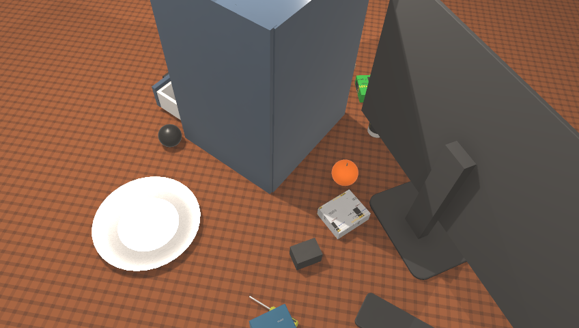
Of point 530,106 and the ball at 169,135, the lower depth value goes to point 530,106.
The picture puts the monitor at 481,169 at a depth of 0.709 metres.
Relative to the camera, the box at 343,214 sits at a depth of 0.935 metres.
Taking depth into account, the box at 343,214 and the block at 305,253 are 0.131 metres apart.
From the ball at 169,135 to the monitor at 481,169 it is 0.689 metres.
